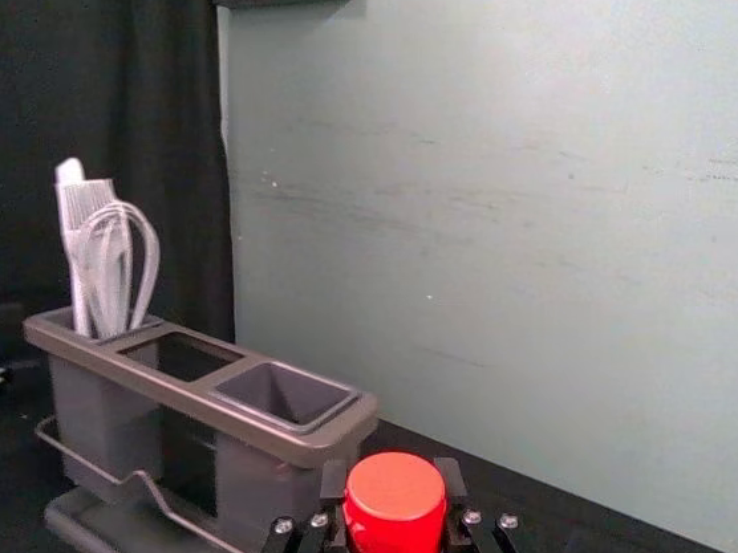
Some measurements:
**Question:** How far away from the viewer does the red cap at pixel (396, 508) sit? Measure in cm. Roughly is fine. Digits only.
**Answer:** 13

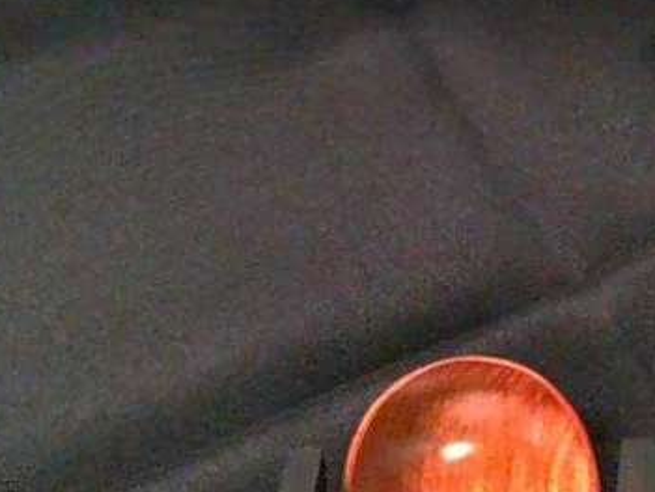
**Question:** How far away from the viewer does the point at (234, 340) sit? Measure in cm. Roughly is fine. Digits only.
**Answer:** 22

